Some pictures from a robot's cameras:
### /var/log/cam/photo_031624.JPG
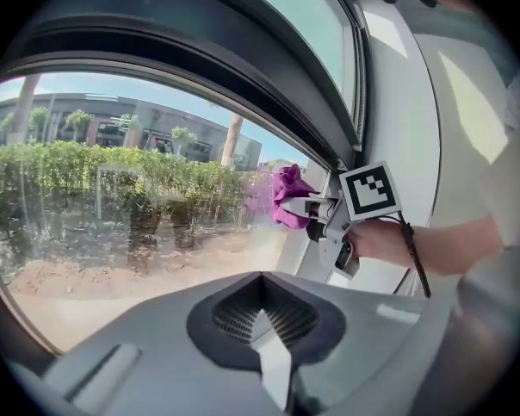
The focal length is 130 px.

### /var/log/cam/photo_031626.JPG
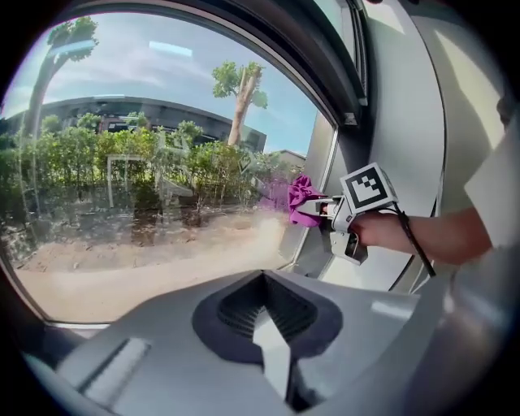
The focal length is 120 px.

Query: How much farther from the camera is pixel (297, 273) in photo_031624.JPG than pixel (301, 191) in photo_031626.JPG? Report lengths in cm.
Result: 24.2 centimeters
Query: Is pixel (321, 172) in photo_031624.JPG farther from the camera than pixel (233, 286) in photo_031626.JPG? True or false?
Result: true
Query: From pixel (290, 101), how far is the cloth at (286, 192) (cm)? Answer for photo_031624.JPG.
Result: ~15.3 centimeters
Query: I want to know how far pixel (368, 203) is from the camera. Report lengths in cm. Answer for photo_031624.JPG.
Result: ~12.7 centimeters
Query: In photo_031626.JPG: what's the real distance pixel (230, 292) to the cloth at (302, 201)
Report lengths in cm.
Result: ~23.2 centimeters
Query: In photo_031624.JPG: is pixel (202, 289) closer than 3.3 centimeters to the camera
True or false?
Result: false
